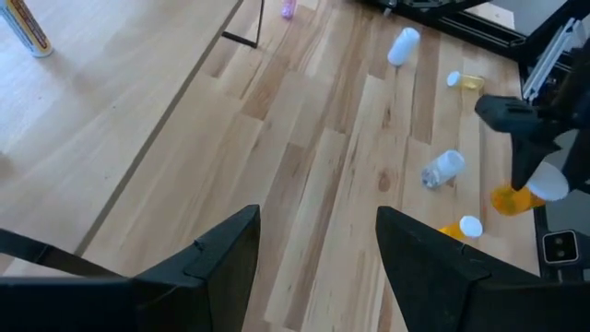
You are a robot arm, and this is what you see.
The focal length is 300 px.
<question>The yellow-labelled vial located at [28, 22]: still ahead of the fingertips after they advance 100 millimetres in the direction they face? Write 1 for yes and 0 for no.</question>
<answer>1</answer>
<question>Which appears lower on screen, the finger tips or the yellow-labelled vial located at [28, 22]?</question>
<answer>In the photo, the finger tips appear lower than the yellow-labelled vial located at [28, 22].</answer>
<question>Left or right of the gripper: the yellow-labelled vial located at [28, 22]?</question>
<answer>The answer is left.</answer>
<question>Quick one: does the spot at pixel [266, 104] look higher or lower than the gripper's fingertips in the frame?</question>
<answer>In the frame, the spot at pixel [266, 104] appears higher than the gripper's fingertips.</answer>
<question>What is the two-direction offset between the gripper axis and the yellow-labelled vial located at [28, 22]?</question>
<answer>Move 217 millimetres to the left and 83 millimetres up.</answer>
